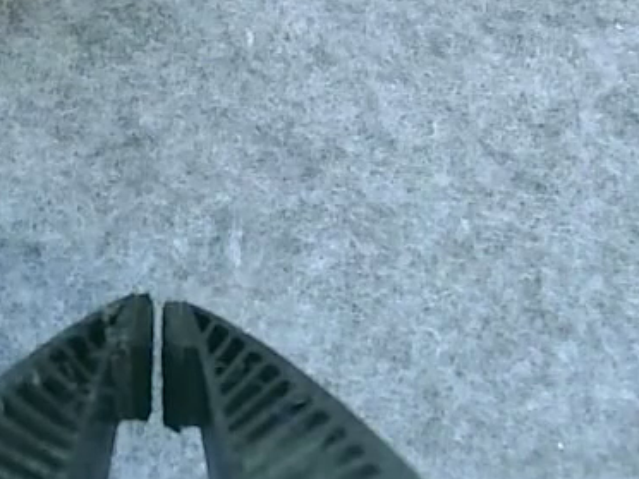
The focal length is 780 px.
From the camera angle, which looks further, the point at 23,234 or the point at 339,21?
the point at 339,21

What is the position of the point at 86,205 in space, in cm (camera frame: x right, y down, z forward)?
(-5.0, -0.7, 16.2)

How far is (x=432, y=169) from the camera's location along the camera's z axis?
17.7cm

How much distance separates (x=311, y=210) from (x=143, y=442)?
5.9cm

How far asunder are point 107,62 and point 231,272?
2.20 inches

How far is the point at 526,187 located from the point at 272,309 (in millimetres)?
64

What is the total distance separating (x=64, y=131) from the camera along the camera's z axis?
0.165 meters

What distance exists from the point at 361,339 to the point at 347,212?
27mm

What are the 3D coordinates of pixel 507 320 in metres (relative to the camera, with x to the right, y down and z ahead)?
(0.039, 0.017, 0.172)

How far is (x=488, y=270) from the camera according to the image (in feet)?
0.570

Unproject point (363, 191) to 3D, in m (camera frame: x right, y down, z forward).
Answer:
(0.010, -0.011, 0.173)

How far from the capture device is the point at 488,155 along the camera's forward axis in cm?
18.0

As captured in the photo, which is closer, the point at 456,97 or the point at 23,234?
the point at 23,234

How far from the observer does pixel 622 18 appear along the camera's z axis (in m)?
0.195

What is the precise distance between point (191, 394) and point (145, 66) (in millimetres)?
87

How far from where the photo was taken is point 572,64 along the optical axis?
19.0 cm

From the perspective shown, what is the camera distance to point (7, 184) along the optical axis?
0.160 metres

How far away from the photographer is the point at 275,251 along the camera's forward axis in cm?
16.7

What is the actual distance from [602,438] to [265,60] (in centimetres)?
10.7

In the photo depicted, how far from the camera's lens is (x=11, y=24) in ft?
0.555
